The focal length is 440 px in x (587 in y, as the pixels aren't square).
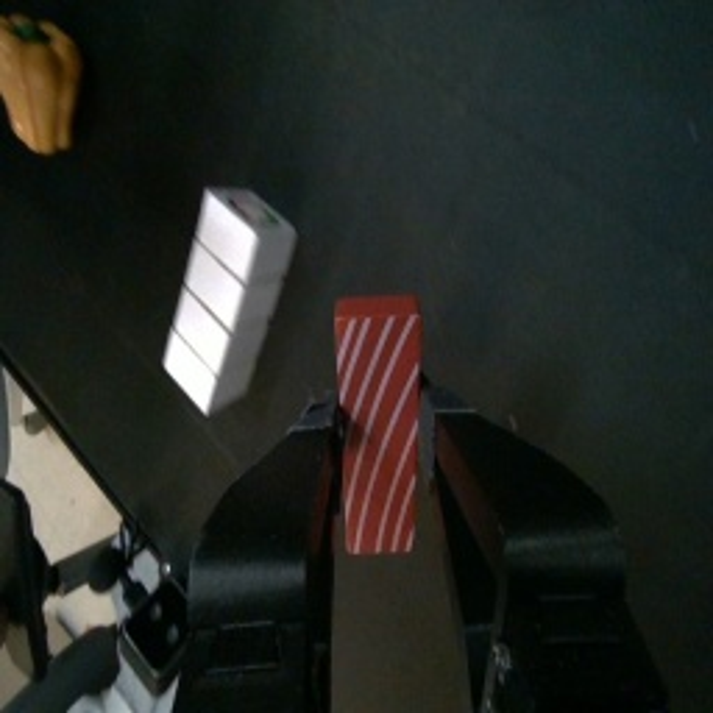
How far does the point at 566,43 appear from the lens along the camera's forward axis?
0.18 m

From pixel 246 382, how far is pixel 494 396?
0.521 feet

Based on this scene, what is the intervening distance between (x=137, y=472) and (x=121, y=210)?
6.35 inches

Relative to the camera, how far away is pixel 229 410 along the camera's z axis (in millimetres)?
306

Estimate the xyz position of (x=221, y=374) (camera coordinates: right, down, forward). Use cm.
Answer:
(-8.1, 0.8, 26.4)

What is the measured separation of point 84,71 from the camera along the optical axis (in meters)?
0.34

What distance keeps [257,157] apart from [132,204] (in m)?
0.12

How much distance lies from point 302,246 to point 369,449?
15.1 cm

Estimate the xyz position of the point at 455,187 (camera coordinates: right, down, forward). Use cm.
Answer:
(4.8, -6.1, 21.0)

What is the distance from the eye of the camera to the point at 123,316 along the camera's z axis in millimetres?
348

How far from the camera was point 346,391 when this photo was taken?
0.12 m

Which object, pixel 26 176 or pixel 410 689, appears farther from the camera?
pixel 26 176

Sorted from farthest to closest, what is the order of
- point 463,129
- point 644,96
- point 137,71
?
point 137,71 > point 463,129 > point 644,96

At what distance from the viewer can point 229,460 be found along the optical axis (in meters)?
0.31

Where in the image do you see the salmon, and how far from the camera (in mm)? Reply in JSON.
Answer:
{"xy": [377, 419], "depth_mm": 126}

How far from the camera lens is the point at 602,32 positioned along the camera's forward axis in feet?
0.57

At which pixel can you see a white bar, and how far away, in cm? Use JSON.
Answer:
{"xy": [229, 293], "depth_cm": 24.7}

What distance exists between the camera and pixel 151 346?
0.34 m

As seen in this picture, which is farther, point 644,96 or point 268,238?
point 268,238
